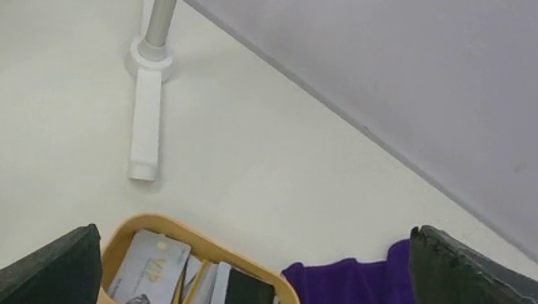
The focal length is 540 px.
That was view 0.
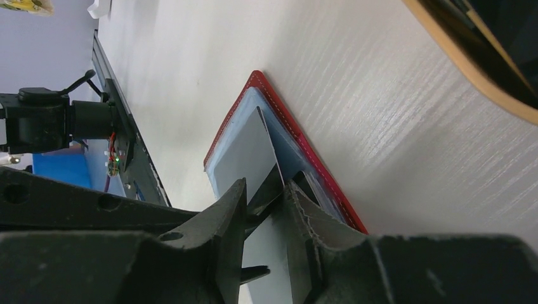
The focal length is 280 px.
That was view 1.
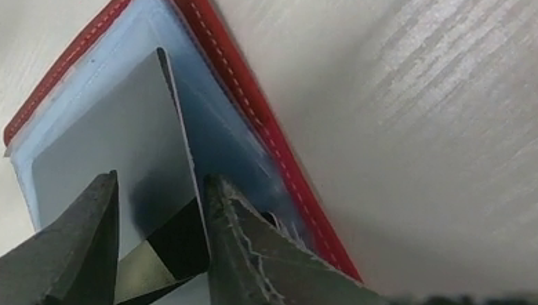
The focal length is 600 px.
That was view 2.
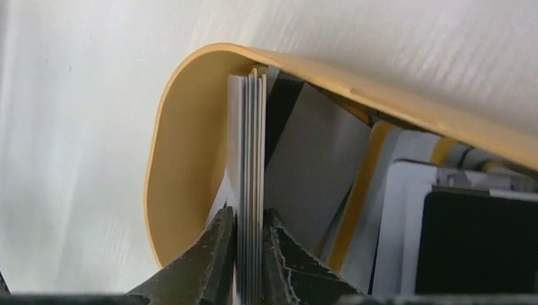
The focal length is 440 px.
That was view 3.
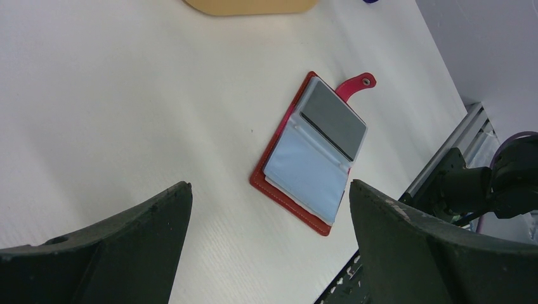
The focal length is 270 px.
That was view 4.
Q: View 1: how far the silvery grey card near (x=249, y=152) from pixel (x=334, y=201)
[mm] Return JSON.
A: {"estimate_mm": 65}
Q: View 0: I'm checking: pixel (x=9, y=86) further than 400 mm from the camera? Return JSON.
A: {"estimate": true}
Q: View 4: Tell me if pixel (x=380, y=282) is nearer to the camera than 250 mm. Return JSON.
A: {"estimate": true}
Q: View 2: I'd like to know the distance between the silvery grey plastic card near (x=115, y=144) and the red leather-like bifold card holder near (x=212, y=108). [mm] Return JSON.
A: {"estimate_mm": 34}
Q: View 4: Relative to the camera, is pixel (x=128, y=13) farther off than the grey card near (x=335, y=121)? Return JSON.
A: {"estimate": false}
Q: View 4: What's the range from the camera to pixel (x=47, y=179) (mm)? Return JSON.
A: {"estimate_mm": 172}
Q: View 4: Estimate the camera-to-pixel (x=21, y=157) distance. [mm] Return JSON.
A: {"estimate_mm": 167}
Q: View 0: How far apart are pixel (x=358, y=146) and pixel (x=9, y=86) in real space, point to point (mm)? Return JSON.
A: {"estimate_mm": 431}
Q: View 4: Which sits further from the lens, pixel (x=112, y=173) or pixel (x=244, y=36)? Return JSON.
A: {"estimate": "pixel (x=244, y=36)"}
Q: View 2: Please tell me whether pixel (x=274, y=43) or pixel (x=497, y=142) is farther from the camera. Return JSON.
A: {"estimate": "pixel (x=274, y=43)"}
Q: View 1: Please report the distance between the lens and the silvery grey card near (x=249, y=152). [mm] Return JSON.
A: {"estimate_mm": 176}
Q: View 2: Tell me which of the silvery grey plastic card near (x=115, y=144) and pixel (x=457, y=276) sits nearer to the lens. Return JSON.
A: {"estimate": "pixel (x=457, y=276)"}
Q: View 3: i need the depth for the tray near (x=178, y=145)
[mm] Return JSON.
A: {"estimate_mm": 186}
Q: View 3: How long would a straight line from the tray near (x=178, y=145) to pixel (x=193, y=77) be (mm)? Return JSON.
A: {"estimate_mm": 31}
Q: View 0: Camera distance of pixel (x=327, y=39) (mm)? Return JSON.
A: {"estimate_mm": 735}
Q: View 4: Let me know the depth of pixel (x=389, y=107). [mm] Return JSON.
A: {"estimate_mm": 399}
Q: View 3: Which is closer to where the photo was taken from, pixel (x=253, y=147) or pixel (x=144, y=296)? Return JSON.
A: {"estimate": "pixel (x=144, y=296)"}
